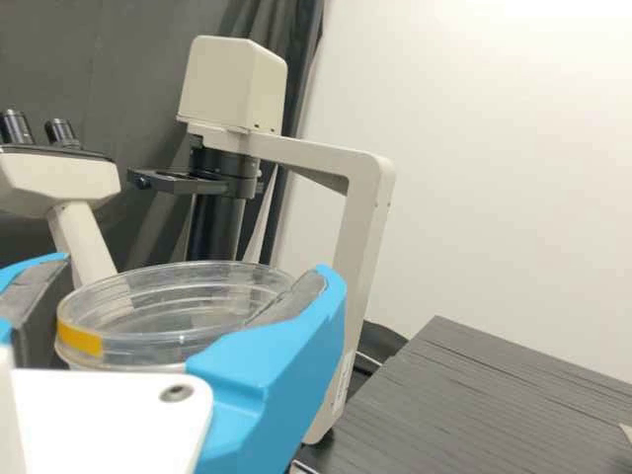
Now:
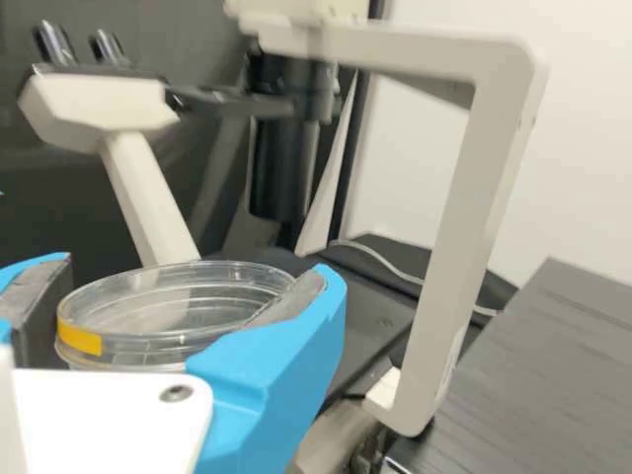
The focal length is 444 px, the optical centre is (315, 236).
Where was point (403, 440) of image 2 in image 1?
[306, 447]
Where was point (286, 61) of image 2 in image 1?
[222, 155]
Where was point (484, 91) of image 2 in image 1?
[354, 183]
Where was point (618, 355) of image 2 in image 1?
[482, 387]
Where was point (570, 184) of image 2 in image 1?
[452, 256]
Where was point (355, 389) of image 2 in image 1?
hidden
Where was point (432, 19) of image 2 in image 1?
[338, 120]
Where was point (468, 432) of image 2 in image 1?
[361, 442]
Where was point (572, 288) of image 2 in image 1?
[451, 339]
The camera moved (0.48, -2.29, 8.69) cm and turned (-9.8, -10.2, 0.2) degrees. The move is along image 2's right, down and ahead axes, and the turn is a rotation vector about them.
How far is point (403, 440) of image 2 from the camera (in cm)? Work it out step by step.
Match in image 1: (306, 447)
Lens distortion: small
Corrected for the turn = (306, 447) rotated by (9.8, 10.2, -0.2) degrees = (384, 362)
Parallax in y = 362 − 440 = -78 px
Pixels from centre = 362 − 236 = 126 px
Depth = (focal length × move down − pixels from centre × move ahead) / parallax = (444 × (-2.29) − 126 × 8.69) / (-78) = (-1016.76 − 1094.94) / (-78) = -2111.7 / (-78) = 27.1 cm
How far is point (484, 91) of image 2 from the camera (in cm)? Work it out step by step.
Match in image 1: (354, 183)
Lens distortion: small
Corrected for the turn = (354, 183) rotated by (9.8, 10.2, -0.2) degrees = (439, 100)
Parallax in x = 439 − 484 = -45 px
Pixels from centre = 439 − 315 = 124 px
Depth = (focal length × move right − pixels from centre × move ahead) / parallax = (444 × 0.48 − 124 × 8.69) / (-45) = (213.12 − 1077.56) / (-45) = -864.44 / (-45) = 19.2 cm
